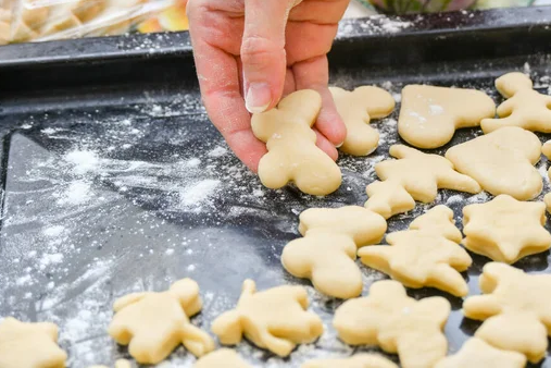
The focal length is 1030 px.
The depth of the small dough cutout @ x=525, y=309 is 42.5 cm.
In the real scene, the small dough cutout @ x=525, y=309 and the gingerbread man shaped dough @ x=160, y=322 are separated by 15.1 cm, point to point.
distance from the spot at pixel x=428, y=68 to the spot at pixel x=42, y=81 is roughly 21.5 cm
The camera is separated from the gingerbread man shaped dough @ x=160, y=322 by 42.1 cm.
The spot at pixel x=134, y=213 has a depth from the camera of 48.9 cm.
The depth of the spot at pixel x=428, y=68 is 58.5 cm.
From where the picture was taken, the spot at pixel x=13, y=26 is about 60.2 cm away.
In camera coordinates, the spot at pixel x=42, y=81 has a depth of 56.3 cm.
